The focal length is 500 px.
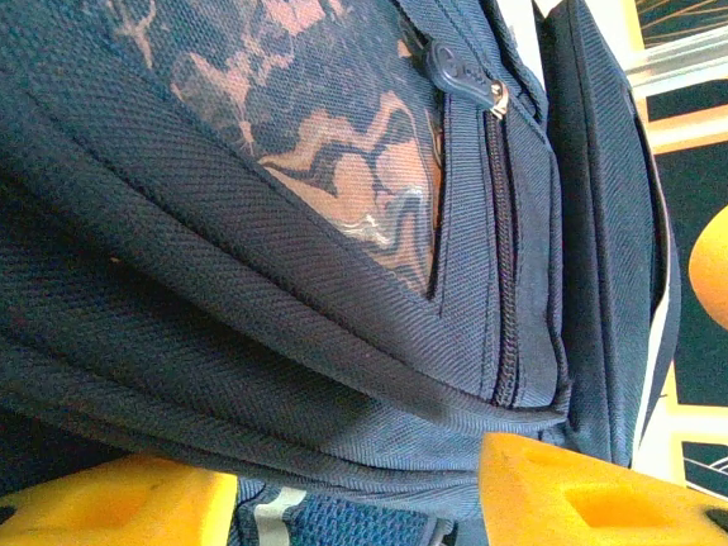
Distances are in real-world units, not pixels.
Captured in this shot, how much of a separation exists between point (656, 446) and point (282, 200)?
0.672 m

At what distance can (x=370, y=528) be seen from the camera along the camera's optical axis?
12.0cm

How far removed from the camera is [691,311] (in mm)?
602

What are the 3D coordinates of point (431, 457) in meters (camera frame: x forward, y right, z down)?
(0.112, 0.015, 0.041)

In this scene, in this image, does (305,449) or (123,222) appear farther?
(305,449)

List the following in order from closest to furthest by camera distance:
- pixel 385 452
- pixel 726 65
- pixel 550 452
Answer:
pixel 550 452
pixel 385 452
pixel 726 65

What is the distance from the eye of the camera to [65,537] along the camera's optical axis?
0.057 meters

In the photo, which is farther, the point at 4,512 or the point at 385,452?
the point at 385,452

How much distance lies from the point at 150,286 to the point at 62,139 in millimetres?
23

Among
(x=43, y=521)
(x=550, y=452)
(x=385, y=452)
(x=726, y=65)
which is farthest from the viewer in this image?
(x=726, y=65)

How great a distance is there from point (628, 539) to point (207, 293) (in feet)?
0.208

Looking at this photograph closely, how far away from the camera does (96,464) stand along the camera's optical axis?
76 millimetres

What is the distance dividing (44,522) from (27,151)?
0.045 m

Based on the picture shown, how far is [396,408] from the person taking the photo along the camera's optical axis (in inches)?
4.02

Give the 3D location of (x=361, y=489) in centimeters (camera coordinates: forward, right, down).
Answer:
(10.1, -0.1, 4.4)

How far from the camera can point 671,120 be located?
62.9 centimetres

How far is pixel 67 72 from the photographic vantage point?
0.204 ft

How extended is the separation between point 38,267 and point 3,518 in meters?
0.031

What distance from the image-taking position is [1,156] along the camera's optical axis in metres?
0.058

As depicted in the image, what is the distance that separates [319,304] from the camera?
0.088 metres

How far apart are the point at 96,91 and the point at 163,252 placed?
0.074 feet

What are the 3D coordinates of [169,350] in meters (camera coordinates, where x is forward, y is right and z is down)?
(0.074, -0.029, 0.012)

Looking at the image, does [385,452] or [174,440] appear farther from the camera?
[385,452]
